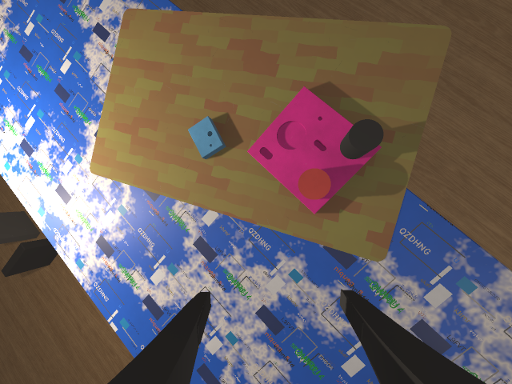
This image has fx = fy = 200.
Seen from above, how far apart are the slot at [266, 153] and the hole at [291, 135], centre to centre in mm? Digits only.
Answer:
49
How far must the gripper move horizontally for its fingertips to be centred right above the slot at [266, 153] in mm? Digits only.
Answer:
137
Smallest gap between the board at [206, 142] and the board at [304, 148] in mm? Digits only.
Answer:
46
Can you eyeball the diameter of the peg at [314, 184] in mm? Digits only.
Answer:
46
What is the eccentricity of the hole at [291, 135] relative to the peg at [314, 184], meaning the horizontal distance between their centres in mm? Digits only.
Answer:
87
